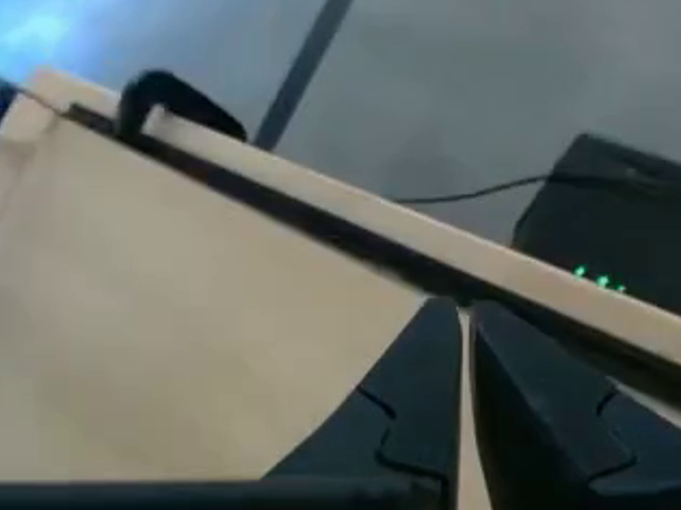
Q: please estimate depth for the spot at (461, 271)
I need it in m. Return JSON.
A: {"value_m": 0.414}
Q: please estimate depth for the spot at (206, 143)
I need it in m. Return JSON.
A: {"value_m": 0.553}
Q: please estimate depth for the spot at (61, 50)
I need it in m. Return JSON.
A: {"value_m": 2.112}
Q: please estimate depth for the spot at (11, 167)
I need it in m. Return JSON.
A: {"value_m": 0.647}
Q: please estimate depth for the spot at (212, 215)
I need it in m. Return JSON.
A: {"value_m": 0.328}
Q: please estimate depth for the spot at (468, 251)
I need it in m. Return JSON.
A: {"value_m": 0.417}
